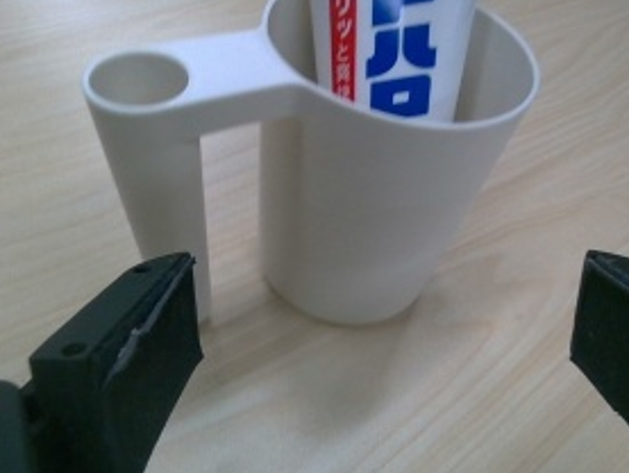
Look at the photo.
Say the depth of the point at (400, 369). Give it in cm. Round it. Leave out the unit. 18
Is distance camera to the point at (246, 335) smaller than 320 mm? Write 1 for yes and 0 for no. 1
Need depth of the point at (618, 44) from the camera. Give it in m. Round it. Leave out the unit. 0.36
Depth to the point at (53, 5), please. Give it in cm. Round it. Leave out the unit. 30
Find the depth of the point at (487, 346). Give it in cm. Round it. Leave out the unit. 19
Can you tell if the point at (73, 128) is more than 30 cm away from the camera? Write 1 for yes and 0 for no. 0
